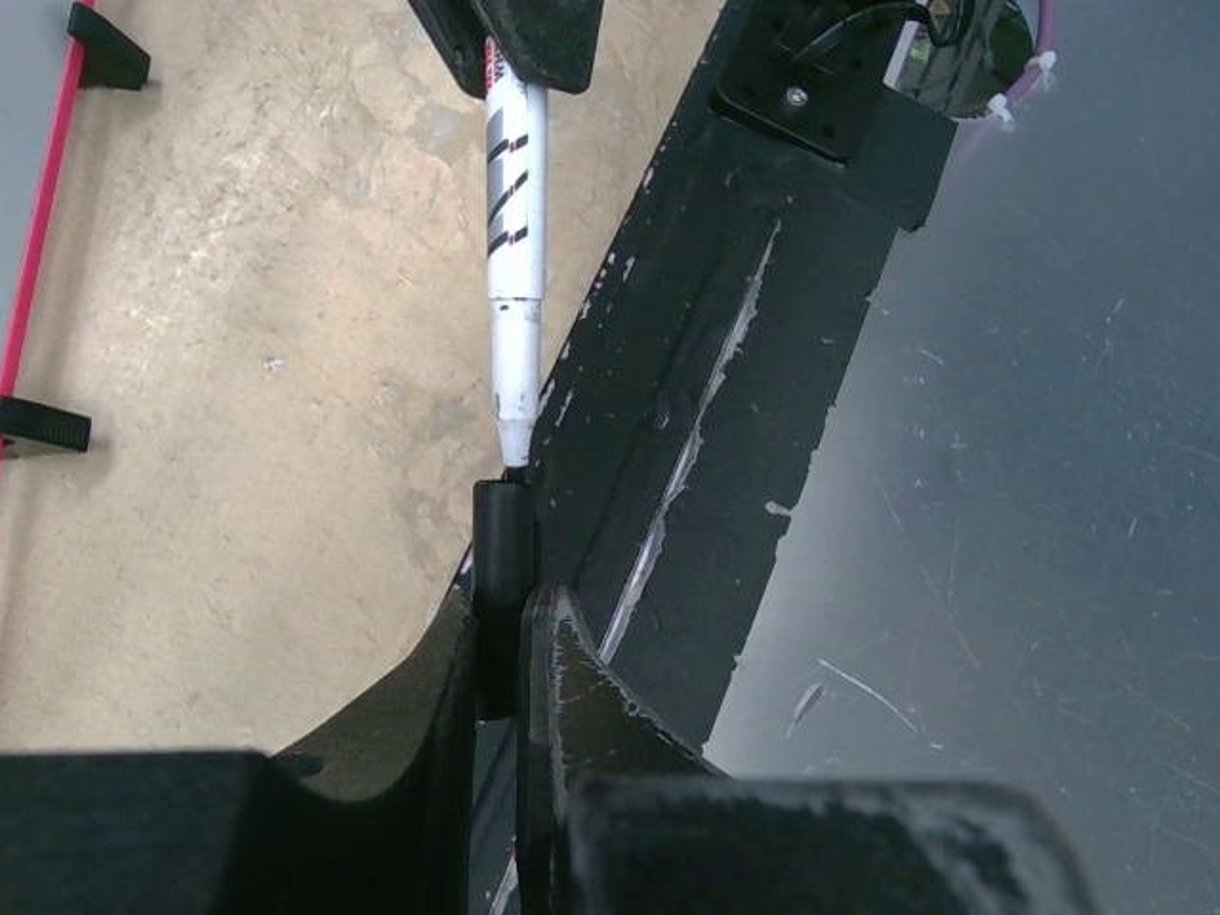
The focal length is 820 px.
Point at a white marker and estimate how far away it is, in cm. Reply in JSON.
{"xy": [517, 103], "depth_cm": 13.1}
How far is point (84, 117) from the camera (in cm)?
31.9
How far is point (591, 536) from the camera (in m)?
0.316
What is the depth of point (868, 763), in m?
0.312
